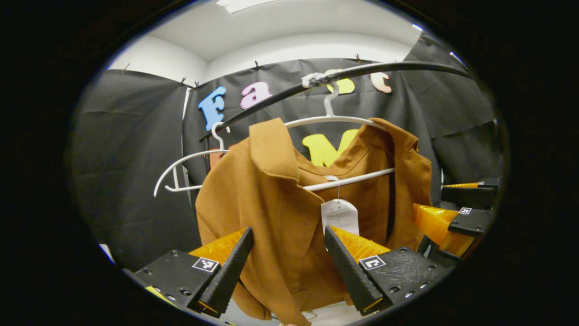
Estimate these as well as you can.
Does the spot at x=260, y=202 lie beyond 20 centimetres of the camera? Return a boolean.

False

